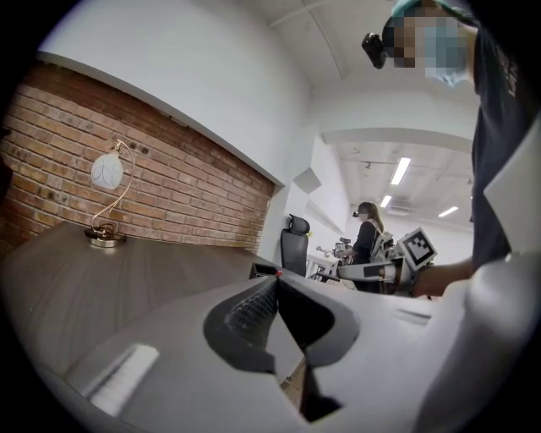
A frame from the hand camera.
Would you say the point at (357, 117) or the point at (158, 262) is farther from the camera?

The point at (357, 117).

In three-dimensional space, how far apart are the point at (318, 150) and the point at (305, 266)?

119.8 centimeters.

How far apart are the point at (340, 205) and the point at (158, 262) in real space, point to point?

365.6 centimeters.

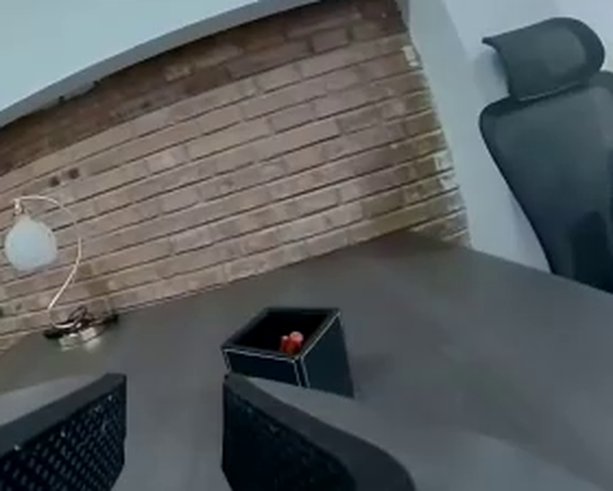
Would you say the point at (116, 385) or the point at (365, 57) is farther from the camera?

The point at (365, 57).

In three-dimensional space, how far apart are the point at (11, 33) and the point at (404, 300)?

111.9 centimeters.

How far apart are the point at (463, 197) and the point at (97, 70) in real space, point to point?

106.2 centimeters.

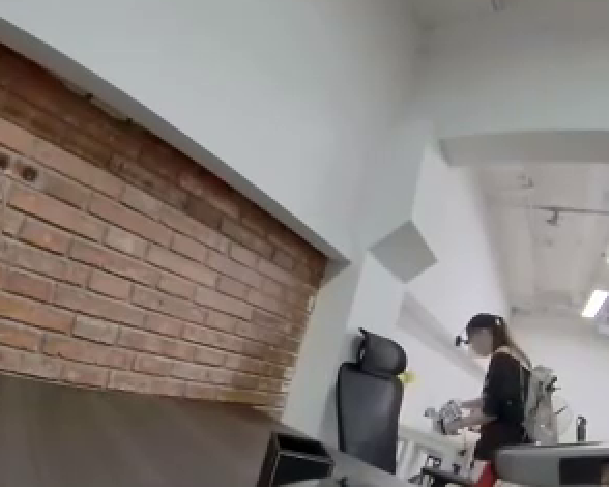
Would you say the point at (224, 189) or the point at (587, 293) is farther from the camera?

The point at (587, 293).

In three-dimensional space, how far apart are the point at (224, 189) and the point at (581, 456)?

102.1 centimeters.

How far apart are the point at (587, 293) and the point at (119, 202) in real space, point to point?

569.0 centimeters.

